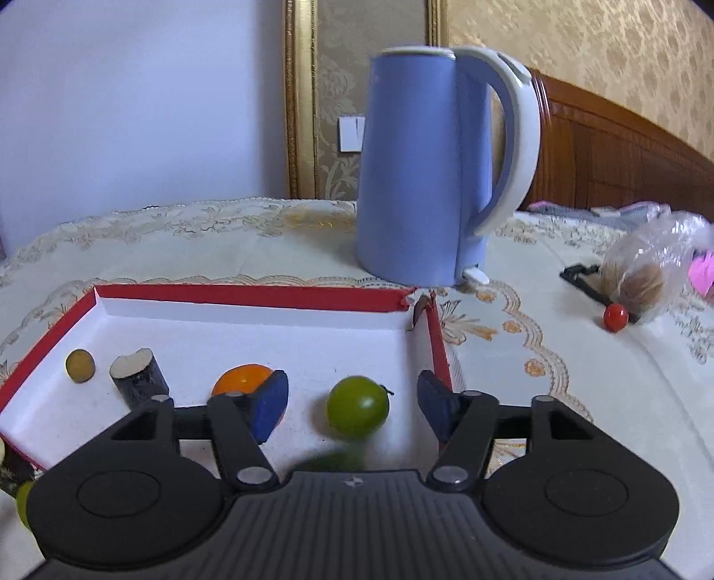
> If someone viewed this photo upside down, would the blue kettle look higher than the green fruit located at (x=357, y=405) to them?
no
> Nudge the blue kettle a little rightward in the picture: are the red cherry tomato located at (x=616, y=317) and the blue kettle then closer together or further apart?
closer together
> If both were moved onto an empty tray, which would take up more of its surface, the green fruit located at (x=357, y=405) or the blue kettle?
the blue kettle
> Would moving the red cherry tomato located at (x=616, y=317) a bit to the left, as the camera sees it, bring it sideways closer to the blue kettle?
yes
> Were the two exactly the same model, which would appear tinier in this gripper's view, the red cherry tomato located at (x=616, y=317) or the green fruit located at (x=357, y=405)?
the red cherry tomato
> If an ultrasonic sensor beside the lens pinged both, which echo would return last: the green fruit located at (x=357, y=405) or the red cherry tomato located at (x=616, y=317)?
the red cherry tomato
